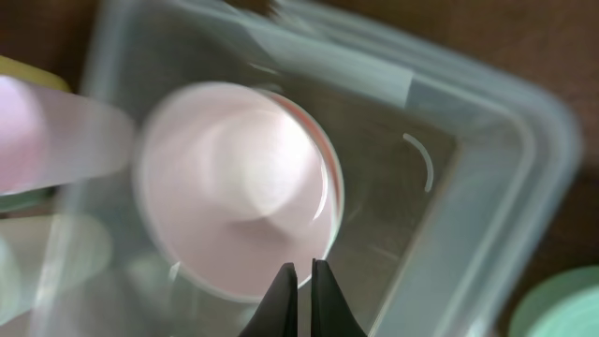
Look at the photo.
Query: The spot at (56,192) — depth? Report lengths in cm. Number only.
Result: 30.2
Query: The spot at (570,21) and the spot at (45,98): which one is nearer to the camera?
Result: spot at (570,21)
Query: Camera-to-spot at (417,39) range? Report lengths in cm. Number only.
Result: 18.7
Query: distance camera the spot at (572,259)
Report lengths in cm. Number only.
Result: 16.8
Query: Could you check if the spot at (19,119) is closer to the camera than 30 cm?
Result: yes
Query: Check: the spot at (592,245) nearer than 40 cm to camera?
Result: yes
